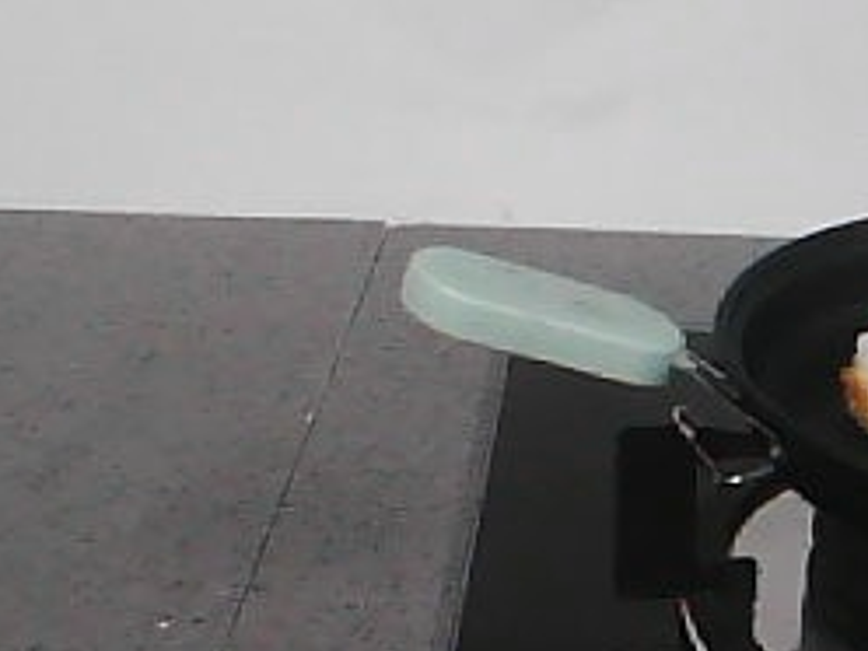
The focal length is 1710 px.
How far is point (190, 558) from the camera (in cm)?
48.8
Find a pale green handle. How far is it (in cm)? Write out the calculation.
Pixel: (484, 299)
Opposite edges: (404, 278), (680, 354)
Size in pixels = √((680 − 404)² + (354 − 278)²) = 286 px
True size ≈ 6.4 cm
Depth = focal length × true size ÷ size in pixels = 1710 × 6.4 ÷ 286 = 38.3 cm
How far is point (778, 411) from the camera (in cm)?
38.3
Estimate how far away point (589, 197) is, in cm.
71.0
